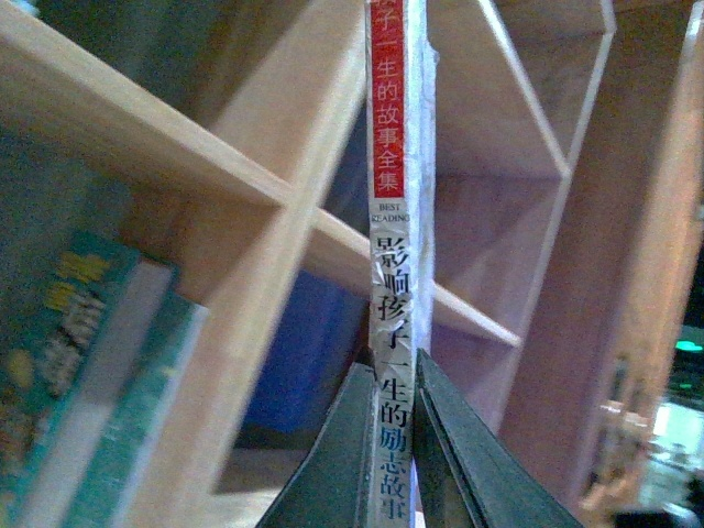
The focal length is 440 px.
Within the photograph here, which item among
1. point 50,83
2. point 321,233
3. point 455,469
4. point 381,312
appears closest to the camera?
point 455,469

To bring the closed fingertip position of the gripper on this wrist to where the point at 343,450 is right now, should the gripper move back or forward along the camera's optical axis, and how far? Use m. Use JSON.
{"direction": "back", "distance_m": 0.034}

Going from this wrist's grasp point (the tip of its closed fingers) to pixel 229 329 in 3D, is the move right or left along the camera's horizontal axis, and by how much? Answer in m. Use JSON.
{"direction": "left", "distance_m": 0.098}

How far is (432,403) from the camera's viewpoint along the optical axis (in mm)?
79

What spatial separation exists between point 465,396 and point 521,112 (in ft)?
1.568

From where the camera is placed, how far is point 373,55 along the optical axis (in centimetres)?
8.6

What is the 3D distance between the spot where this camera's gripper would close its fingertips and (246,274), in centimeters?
24.3

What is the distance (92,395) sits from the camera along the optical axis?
344mm

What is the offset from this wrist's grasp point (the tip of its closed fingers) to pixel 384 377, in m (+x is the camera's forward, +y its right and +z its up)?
(-0.016, -0.002, 0.000)

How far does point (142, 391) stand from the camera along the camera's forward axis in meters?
0.344

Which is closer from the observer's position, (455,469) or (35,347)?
(455,469)

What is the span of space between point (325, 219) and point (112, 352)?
0.201m

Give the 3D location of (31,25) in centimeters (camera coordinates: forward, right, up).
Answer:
(19.6, -14.4, 11.0)

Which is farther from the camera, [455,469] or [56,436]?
[56,436]

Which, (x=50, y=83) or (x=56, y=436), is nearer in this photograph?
(x=50, y=83)

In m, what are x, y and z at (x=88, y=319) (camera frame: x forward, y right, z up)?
(0.355, -0.214, -0.040)

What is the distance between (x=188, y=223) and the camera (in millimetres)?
391

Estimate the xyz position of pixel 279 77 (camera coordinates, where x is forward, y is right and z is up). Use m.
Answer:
(0.381, -0.062, 0.168)

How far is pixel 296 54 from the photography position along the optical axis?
0.379 metres

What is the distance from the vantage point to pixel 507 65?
21.61 inches

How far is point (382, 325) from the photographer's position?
0.282 feet

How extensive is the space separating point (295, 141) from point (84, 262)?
225 millimetres

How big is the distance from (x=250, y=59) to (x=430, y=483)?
0.429m

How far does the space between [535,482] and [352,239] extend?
337mm

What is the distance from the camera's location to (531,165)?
31.00 inches

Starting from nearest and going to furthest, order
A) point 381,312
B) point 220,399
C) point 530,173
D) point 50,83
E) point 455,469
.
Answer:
1. point 455,469
2. point 381,312
3. point 50,83
4. point 220,399
5. point 530,173

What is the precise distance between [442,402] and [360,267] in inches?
16.46
